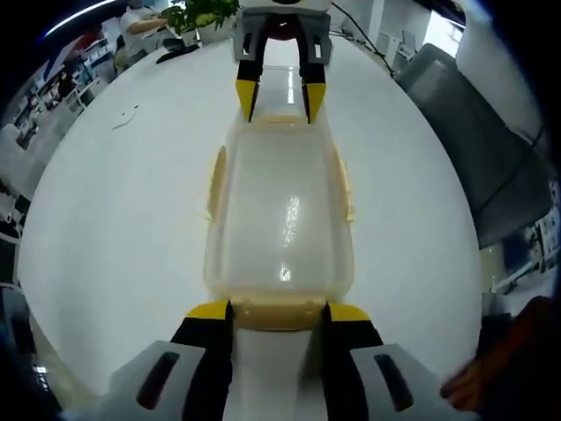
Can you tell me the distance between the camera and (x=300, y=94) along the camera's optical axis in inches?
9.38

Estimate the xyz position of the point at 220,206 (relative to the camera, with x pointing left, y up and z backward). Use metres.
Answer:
(0.051, 0.003, -0.152)

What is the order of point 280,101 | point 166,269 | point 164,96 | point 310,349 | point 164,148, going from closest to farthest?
point 310,349
point 166,269
point 164,148
point 280,101
point 164,96

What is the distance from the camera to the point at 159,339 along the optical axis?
0.342ft

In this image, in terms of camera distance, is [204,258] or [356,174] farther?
[356,174]

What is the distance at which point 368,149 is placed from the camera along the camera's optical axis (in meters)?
0.19

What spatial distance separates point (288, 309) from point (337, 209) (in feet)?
0.29

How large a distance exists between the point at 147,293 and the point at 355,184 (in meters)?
0.22

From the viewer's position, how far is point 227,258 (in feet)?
0.44

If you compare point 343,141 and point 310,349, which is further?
point 343,141

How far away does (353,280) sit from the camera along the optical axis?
0.13 m

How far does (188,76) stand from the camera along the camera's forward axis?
0.30 m

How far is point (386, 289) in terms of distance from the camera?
0.418 ft

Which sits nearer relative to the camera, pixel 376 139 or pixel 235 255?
pixel 235 255

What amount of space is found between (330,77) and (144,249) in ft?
1.28

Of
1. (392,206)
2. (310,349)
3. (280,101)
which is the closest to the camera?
(310,349)

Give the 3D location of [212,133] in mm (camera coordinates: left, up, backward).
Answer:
(81, 92, -199)

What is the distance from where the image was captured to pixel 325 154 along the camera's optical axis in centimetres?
18.1

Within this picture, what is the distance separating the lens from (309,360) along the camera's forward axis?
105 mm

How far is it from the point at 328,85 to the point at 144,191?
31.8 cm

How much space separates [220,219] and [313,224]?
7.6 centimetres

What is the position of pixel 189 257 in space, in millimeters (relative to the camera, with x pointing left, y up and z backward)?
(75, -38, -137)

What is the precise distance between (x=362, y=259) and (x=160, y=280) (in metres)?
0.17
